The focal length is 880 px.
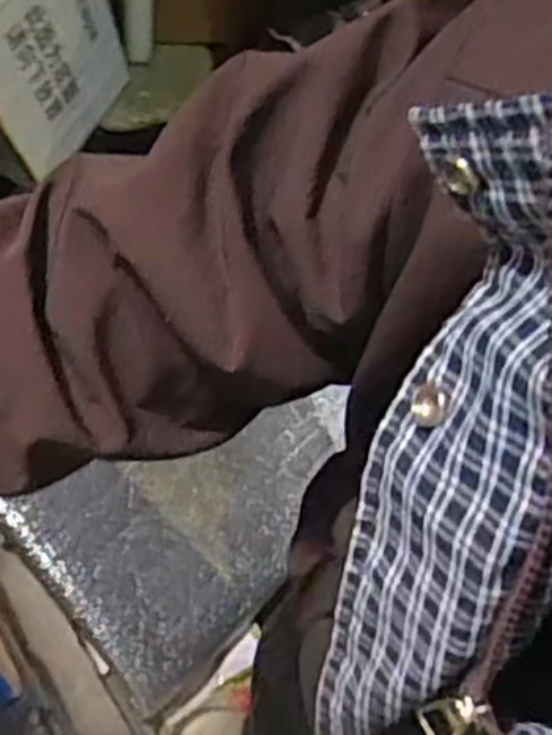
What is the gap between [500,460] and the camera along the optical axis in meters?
0.211

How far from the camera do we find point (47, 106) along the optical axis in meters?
1.231

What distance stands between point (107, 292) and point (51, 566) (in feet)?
2.758

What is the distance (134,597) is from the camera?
1.175 m

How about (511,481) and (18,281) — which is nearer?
(511,481)

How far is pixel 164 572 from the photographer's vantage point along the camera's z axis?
120.7 centimetres

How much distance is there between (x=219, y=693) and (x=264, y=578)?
15.9 centimetres

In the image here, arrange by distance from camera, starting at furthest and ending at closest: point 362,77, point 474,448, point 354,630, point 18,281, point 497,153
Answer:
point 18,281, point 362,77, point 354,630, point 474,448, point 497,153

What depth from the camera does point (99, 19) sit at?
1.253 m

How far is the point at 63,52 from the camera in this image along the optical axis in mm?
1192

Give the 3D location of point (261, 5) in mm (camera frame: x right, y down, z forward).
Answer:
(-22, -599, 1389)

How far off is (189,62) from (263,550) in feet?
2.585

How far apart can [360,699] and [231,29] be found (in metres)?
1.354

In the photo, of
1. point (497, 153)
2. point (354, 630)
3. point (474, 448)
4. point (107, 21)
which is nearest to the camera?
point (497, 153)

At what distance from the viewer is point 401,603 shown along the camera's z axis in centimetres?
25.3

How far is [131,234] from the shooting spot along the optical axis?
0.353m

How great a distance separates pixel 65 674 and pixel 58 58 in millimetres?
843

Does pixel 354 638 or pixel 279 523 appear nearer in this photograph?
pixel 354 638

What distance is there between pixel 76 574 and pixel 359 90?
0.936m

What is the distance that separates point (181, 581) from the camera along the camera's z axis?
1.221 metres

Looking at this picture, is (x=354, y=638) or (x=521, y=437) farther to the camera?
(x=354, y=638)

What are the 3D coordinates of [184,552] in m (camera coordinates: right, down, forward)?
(-0.127, 0.247, 1.231)

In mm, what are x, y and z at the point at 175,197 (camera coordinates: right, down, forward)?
(-43, -72, 363)
